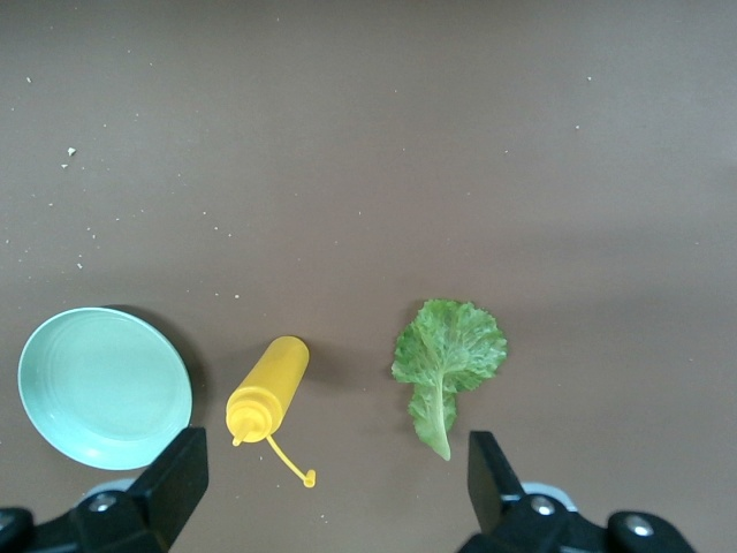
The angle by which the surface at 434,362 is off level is 16°.
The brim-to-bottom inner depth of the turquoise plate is 2.0 cm.
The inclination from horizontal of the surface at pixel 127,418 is 1°.
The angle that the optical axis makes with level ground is 77°.
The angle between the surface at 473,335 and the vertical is 74°.
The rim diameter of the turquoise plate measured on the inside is 18.1 cm.
